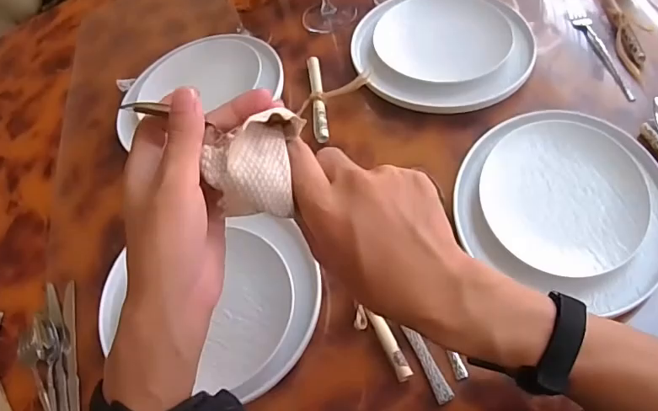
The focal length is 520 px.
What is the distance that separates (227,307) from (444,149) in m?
0.275

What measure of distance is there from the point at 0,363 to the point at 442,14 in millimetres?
683

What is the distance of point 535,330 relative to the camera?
28.7 centimetres

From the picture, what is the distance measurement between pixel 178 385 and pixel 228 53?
476mm

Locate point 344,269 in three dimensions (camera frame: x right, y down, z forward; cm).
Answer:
(0.9, 3.7, 29.8)

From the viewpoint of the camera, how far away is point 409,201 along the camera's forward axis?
0.299 metres

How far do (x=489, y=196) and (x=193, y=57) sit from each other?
0.422 m

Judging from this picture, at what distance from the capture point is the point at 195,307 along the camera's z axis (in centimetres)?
27.9

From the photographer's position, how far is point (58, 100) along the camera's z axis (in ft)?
2.483

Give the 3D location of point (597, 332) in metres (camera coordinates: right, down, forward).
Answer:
(0.166, 0.076, 0.280)

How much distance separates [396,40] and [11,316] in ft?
1.894

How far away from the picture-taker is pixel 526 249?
441mm

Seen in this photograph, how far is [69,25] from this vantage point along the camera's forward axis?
0.880 meters

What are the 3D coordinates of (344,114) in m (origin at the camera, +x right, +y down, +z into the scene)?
(0.019, -0.107, 0.605)

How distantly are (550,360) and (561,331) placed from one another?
18mm

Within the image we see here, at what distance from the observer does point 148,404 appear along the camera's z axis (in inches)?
11.08

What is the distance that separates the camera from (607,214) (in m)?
0.439

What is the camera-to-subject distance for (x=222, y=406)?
0.295 m
